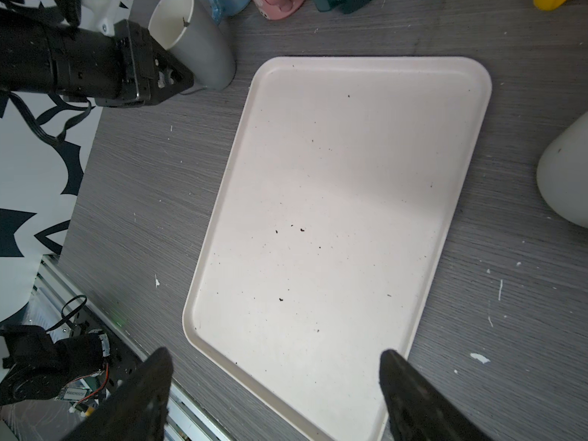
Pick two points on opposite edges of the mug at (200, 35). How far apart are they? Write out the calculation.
Physical size: about 6.8 cm
Edges: (173, 55), (216, 25)
Apparent size = sqrt((216 - 173)^2 + (55 - 25)^2) = 52 px
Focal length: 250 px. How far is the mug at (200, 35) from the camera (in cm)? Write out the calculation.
Distance = focal length * physical size / apparent size = 250 * 6.8 / 52 = 32.7 cm
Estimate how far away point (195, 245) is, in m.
0.38
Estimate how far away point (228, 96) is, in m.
0.39
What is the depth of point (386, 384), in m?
0.09
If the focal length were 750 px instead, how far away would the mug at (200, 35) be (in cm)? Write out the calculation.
Distance = focal length * physical size / apparent size = 750 * 6.8 / 52 = 98.1 cm
